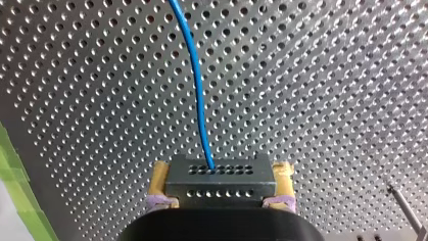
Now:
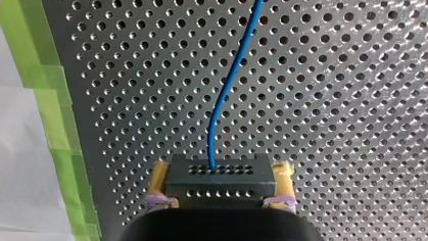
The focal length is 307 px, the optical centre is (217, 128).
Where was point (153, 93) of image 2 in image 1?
[40, 22]
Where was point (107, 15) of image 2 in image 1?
out of view
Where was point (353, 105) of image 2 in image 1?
[243, 24]
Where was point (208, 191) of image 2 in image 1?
moved
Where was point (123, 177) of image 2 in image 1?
[33, 116]
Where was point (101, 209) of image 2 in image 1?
[22, 152]
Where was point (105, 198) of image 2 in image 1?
[23, 140]
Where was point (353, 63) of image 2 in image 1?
out of view
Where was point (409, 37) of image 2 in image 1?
out of view
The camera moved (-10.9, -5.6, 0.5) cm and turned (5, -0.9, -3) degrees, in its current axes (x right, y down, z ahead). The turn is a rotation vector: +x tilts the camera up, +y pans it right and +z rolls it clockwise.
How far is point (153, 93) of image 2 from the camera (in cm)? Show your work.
Same point in image 1: (40, 22)
Lens distortion: small
Without the rotation = (40, 22) rotated by (-5, 0.9, 3) degrees = (56, 43)
Parallax in x = 56 - 153 = -97 px
Pixels from centre = 56 - 217 = -161 px
Depth = (focal length × move right - pixels from centre × move ahead) / parallax = (307 × (-10.9) - (-161) × 0.5) / (-97) = (-3346.3 - (-80.5)) / (-97) = -3265.8 / (-97) = 33.7 cm
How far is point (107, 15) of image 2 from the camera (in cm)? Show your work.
Same point in image 1: out of view, so can't triangulate
Estimated depth ≈ 30.3 cm
